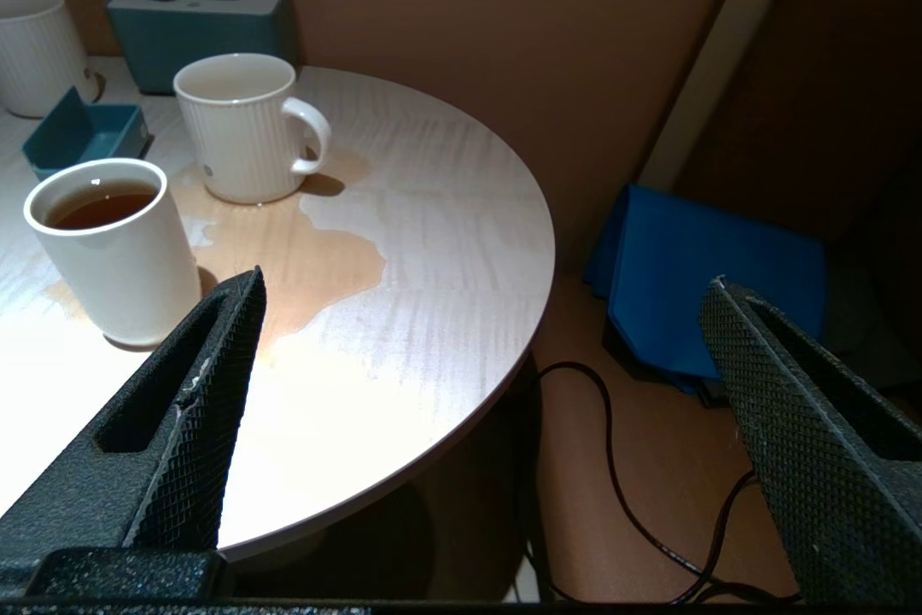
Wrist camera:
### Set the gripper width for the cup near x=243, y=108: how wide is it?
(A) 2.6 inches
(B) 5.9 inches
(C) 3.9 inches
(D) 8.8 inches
(C)

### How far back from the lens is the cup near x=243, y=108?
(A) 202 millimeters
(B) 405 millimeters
(B)

